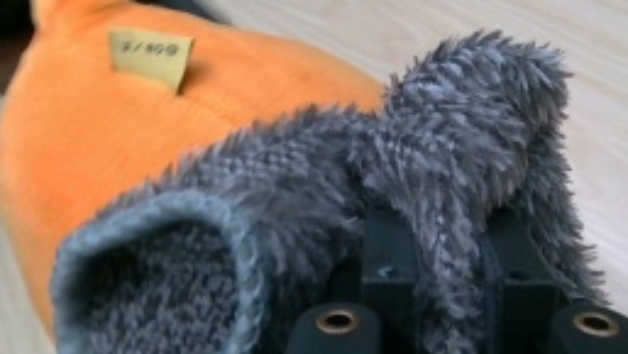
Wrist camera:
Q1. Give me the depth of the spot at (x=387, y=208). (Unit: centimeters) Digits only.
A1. 9.1

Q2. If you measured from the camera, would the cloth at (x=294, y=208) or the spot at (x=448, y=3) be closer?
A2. cloth at (x=294, y=208)

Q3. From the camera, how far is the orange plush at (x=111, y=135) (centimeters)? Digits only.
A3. 12.0

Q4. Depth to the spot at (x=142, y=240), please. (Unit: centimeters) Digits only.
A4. 9.6

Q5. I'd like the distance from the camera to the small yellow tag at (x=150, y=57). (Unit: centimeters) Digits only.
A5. 13.2

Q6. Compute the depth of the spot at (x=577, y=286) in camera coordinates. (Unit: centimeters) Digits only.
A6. 9.3

